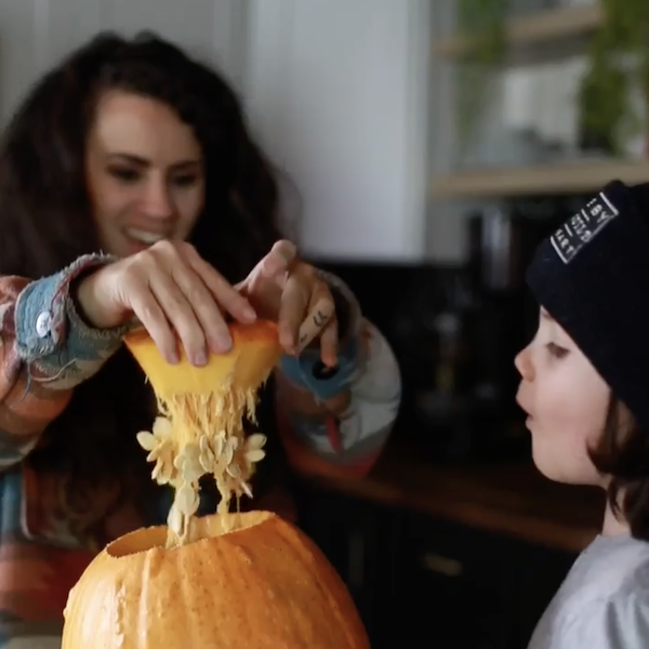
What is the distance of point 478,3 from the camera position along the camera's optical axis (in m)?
1.80

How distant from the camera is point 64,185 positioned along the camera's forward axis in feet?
3.16

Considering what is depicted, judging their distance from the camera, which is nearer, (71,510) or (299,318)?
(299,318)

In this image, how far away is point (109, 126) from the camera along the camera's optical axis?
96 cm

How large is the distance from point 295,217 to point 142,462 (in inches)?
25.8

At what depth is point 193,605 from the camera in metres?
0.56

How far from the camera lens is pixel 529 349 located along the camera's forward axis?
76 centimetres

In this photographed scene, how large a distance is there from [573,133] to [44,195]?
1.18 m

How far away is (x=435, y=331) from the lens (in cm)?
193

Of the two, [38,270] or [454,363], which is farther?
[454,363]

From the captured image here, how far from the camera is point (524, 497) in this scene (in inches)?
63.6

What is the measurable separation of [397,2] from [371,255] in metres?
0.55

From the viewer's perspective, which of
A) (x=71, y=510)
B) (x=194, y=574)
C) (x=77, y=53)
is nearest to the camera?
(x=194, y=574)

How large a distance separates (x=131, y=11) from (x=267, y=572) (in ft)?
6.00

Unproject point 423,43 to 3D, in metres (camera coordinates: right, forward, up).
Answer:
(0.21, 1.94, 0.60)

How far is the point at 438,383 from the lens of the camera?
6.33ft

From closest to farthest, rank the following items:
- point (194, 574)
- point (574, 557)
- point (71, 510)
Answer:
1. point (194, 574)
2. point (71, 510)
3. point (574, 557)

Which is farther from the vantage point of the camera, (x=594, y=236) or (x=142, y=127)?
(x=142, y=127)

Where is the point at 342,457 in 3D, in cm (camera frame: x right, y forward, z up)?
(2, 93, -13)

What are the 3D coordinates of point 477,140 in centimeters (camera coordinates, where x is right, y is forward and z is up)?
(32, 193, 39)

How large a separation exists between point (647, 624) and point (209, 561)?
0.30 meters

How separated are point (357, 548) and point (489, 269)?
2.15 feet

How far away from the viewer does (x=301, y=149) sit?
2.23 m
